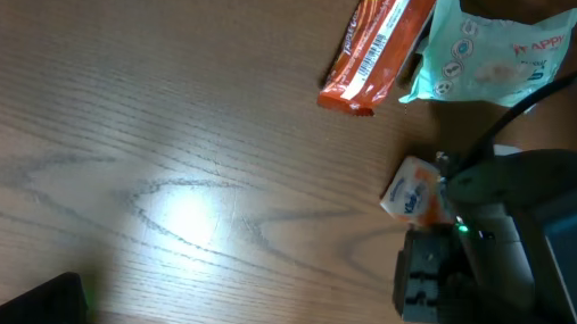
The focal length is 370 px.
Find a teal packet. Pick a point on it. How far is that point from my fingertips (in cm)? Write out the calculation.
Where the fingertips would meet: at (257, 294), depth ≈ 9.5 cm
Teal packet: at (492, 59), depth ≈ 26.3 cm
Forward = object depth - fingertip depth = 26.3 - 9.5 = 16.8 cm
Right of the fingertips ≈ 16.7 cm
Down from the fingertips ≈ -10.8 cm
Total distance = sqrt(forward^2 + right^2 + down^2) = sqrt(16.8^2 + 16.7^2 + (-10.8)^2) = 26.0 cm
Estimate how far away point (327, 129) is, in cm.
31.2
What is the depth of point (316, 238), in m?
0.355
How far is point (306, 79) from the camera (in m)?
0.293
